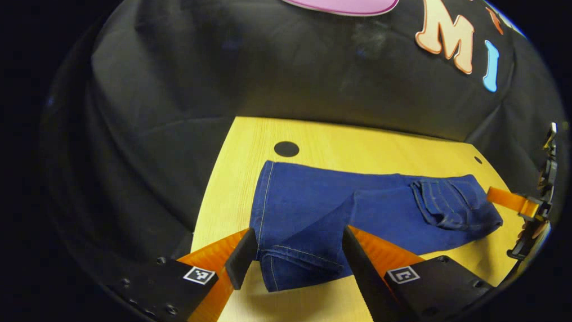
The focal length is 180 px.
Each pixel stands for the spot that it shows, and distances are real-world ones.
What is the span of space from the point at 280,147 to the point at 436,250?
1.246 ft

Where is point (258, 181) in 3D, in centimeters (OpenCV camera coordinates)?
(-4.8, 4.0, 30.2)

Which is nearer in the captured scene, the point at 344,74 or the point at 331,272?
the point at 331,272

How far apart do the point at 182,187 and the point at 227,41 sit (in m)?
0.531

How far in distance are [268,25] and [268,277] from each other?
47.0cm

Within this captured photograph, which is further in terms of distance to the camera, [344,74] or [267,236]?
[344,74]

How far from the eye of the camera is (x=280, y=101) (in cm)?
41.8

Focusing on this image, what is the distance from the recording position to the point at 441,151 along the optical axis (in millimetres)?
457

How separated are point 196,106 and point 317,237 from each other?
42.8cm

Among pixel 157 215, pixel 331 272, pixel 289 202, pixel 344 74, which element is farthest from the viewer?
pixel 157 215

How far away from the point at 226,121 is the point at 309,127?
0.224 m

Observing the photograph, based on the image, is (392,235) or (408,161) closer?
(392,235)

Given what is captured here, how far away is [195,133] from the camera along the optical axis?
18.02 inches

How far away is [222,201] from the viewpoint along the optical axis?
0.265 m

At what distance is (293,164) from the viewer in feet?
1.115

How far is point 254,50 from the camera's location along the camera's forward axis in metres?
0.308

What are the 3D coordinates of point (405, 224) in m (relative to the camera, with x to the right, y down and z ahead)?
(0.191, 0.119, 0.229)

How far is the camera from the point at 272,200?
0.898ft

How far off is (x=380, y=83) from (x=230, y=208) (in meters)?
0.445

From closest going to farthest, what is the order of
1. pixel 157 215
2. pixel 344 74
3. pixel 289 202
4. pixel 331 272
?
pixel 331 272, pixel 289 202, pixel 344 74, pixel 157 215

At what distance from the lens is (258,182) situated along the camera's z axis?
30.0 centimetres

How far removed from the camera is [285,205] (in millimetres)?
266

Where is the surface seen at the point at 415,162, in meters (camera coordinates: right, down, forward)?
(0.341, 0.008, 0.389)
